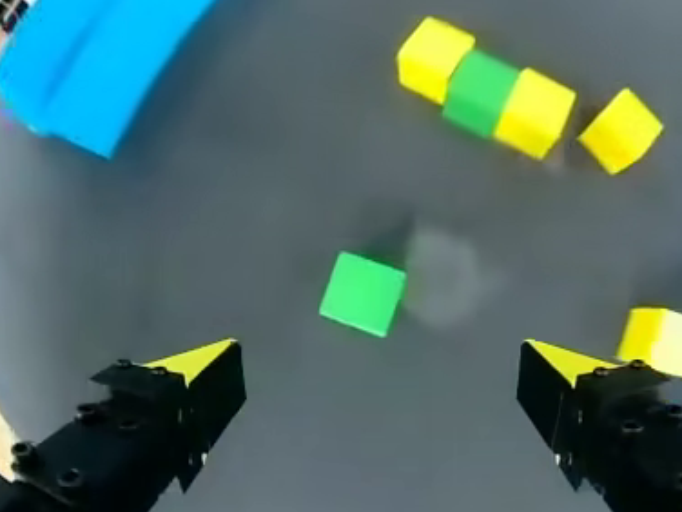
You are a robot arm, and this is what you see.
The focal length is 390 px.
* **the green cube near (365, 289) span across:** 31 mm
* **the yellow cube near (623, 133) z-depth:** 166 mm
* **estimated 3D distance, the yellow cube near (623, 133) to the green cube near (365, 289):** 146 mm
